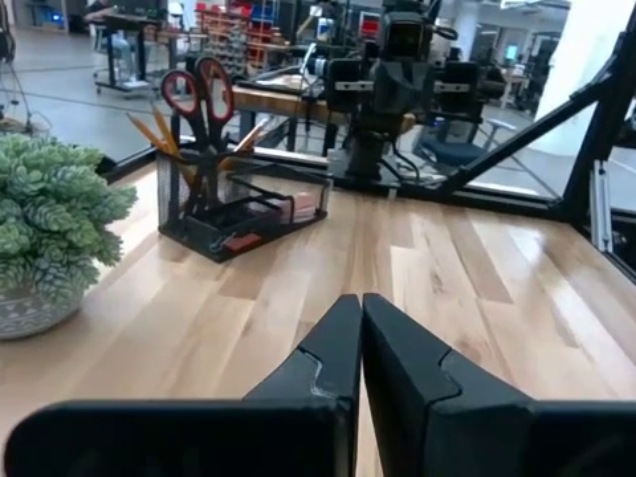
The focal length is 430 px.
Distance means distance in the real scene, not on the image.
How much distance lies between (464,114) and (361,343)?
0.50 metres

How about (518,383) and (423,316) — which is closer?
(518,383)

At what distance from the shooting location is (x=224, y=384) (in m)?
0.31

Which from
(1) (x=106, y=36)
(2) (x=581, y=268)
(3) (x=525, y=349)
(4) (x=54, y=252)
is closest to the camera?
(4) (x=54, y=252)

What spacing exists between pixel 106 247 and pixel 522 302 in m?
0.41

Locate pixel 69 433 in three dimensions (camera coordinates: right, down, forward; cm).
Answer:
(-2.0, 1.6, 3.5)

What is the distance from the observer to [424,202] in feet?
2.40

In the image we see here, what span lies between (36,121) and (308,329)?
165.67 inches

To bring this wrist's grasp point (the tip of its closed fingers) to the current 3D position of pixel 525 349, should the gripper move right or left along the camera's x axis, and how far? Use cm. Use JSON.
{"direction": "right", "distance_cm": 17.7}

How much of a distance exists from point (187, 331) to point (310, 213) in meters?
0.28

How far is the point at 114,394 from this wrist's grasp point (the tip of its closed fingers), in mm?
246

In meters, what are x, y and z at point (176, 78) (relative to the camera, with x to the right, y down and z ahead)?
(-0.152, -0.172, 0.467)

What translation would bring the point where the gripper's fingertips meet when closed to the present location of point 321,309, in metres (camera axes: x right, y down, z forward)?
(-0.010, 0.047, 0.296)

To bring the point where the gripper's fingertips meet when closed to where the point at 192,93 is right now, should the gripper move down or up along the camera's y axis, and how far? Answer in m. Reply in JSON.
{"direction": "up", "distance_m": 0.178}

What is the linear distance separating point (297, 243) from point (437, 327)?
203 mm

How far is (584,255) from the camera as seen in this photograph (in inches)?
23.68

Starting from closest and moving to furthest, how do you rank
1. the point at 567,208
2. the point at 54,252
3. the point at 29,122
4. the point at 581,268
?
the point at 54,252 → the point at 581,268 → the point at 567,208 → the point at 29,122

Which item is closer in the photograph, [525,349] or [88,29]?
[525,349]

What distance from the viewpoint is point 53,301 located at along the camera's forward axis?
298 mm

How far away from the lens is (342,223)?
60.2 cm

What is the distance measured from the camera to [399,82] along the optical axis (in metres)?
0.53

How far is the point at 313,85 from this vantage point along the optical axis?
1.68 m

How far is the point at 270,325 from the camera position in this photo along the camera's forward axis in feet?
1.23

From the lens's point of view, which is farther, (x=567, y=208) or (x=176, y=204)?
(x=567, y=208)

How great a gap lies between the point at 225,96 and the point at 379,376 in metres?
0.46

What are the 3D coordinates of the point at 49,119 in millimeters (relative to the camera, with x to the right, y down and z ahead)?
(-2328, -1029, 3767)

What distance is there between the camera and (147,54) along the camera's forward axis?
5187 mm
